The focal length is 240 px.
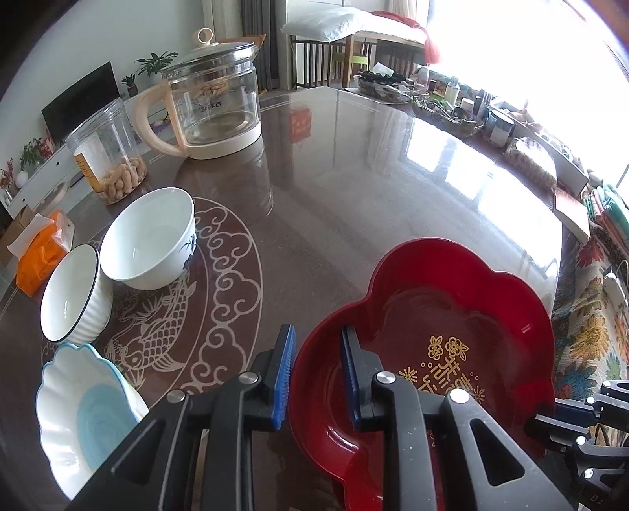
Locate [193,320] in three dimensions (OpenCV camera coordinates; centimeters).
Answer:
(-11.4, 4.6, 19.7)

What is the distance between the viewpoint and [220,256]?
235 millimetres

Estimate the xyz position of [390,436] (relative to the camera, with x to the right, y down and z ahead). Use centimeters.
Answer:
(2.0, 4.6, 5.3)

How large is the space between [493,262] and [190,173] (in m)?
0.443

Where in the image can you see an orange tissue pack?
(41, 252)

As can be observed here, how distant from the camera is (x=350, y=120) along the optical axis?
418mm

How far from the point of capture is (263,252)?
23.8 centimetres

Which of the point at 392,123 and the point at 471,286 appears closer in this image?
the point at 471,286

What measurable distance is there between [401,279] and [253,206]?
196mm

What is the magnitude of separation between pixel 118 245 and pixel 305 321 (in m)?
0.210

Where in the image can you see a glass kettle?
(214,106)

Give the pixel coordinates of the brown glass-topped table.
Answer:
(393, 177)

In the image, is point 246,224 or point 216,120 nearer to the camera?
point 246,224

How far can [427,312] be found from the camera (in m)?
0.156

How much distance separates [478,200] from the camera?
0.298 metres

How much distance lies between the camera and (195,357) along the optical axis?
0.179 metres

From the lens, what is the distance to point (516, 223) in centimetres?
27.8

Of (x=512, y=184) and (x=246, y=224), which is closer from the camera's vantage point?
(x=246, y=224)

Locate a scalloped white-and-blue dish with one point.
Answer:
[84, 417]

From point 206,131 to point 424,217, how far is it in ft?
1.133

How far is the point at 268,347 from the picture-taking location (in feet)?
0.616
